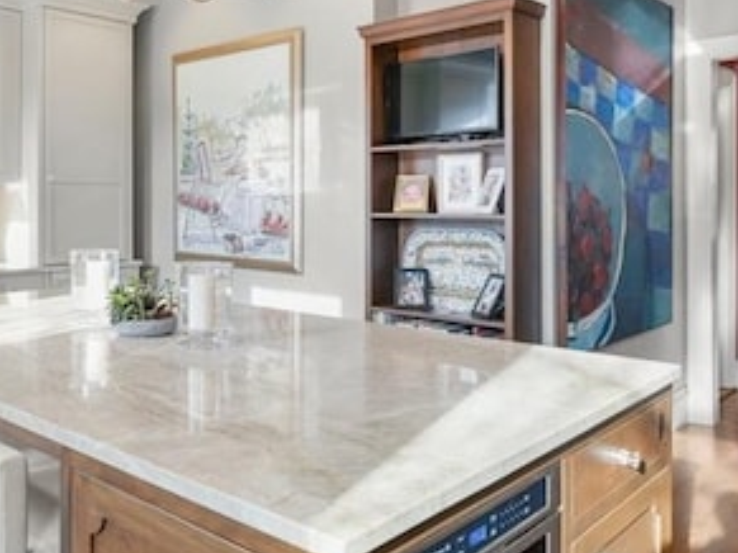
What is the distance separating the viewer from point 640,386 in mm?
1776

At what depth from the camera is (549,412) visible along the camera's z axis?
1.54 meters

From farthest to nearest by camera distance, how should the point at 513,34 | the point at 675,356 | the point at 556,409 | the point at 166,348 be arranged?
the point at 675,356 → the point at 513,34 → the point at 166,348 → the point at 556,409

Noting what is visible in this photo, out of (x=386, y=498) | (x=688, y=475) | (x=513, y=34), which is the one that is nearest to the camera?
(x=386, y=498)

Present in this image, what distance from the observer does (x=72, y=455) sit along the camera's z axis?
132 cm

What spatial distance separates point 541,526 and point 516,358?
24.7 inches

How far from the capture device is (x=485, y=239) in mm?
3732

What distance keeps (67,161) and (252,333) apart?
9.25 feet

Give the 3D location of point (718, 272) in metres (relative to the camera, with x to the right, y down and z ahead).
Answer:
(2.16, -0.05, 5.29)

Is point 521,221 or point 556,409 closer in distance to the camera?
point 556,409

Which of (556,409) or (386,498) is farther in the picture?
(556,409)

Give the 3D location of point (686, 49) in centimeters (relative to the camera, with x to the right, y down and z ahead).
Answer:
(189, -140, 493)

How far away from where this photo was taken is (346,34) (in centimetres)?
389

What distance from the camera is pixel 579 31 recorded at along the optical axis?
12.0 feet

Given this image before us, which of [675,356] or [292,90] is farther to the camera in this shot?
[675,356]

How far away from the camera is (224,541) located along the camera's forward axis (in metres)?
1.08

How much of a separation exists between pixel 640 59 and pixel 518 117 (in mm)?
1291

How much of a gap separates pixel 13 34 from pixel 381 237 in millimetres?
2551

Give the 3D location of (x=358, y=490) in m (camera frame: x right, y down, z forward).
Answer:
(-0.02, 0.29, 1.10)

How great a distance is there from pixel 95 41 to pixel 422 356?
11.7ft

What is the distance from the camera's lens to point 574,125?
3.68 metres

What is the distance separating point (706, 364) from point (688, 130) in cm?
141

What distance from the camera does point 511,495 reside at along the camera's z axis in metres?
1.33
